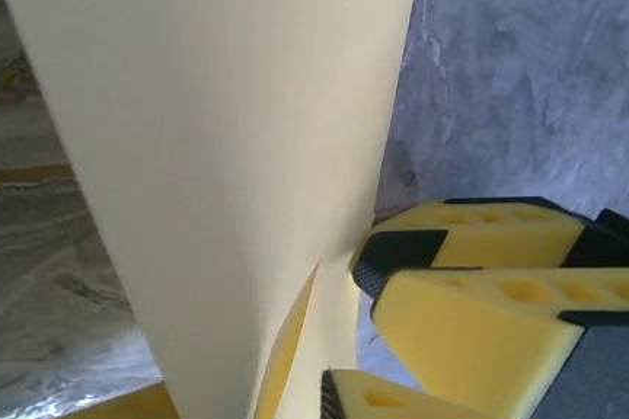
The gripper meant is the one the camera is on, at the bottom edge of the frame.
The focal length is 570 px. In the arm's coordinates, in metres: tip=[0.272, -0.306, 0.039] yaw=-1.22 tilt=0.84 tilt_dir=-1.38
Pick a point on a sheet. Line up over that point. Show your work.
Sheet: pixel (216, 98)
Where the gripper would land: (236, 371)
Gap right in the picture ≈ 0.007 m (measured in the arm's xy plane; from this camera angle, the point appears left of the landing spot)
Gap up in the picture ≈ 0.045 m
Picture right, in the arm's axes = (cos(yaw), sin(yaw)) = (cos(-1.22), sin(-1.22)) = (0.344, -0.939)
Picture up, in the arm's axes = (-sin(yaw), cos(yaw)) = (0.939, 0.344)
Move = gap right × picture right + gap up × picture up = 0.007 × (0.344, -0.939) + 0.045 × (0.939, 0.344) = (0.045, 0.009) m
Goal = tip + move = (0.272, -0.306) + (0.045, 0.009) = (0.317, -0.297) m
Length of the move = √(0.045² + 0.009²) = 0.046 m
Lined up to begin with (within 0.02 m)? 0.046 ≥ 0.02, so no
